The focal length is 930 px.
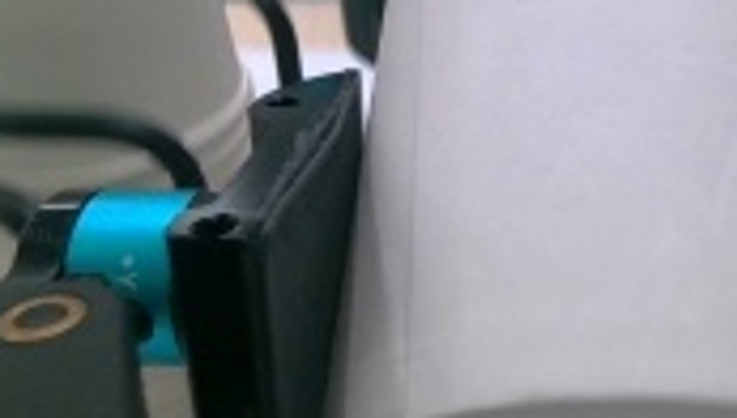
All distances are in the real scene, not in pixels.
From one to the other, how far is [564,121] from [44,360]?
4.6 centimetres

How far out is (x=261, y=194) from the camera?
0.274 feet

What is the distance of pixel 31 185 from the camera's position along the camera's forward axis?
0.203 metres

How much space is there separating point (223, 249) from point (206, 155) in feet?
0.440

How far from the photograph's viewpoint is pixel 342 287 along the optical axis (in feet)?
0.305

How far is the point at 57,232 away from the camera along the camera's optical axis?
0.305ft

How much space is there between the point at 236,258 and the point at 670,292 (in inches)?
1.39

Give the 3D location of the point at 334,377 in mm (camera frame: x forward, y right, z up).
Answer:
(90, -3, -16)

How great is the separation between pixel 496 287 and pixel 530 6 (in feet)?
0.099

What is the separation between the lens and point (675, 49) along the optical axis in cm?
8.4

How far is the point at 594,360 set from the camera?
0.236 feet

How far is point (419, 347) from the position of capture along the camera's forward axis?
8.0 centimetres

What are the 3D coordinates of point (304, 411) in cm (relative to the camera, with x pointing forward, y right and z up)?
(8.8, -0.5, -1.8)

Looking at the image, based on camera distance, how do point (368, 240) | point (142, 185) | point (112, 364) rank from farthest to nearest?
1. point (142, 185)
2. point (368, 240)
3. point (112, 364)

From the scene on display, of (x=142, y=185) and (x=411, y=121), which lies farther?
(x=142, y=185)

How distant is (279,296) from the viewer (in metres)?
0.081

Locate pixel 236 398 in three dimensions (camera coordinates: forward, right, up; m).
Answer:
(0.084, -0.011, -0.016)

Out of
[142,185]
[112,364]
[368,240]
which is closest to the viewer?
[112,364]

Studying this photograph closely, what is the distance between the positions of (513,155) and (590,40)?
0.047 feet

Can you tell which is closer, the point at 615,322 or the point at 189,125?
the point at 615,322

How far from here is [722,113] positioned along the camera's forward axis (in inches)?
3.18

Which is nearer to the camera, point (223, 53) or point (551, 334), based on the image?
point (551, 334)

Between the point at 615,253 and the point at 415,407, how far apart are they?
21 mm
